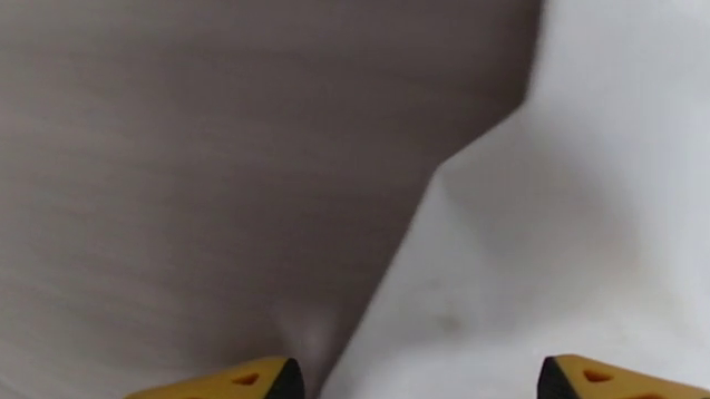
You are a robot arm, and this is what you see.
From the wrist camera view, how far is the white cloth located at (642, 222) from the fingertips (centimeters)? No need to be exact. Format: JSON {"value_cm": 7}
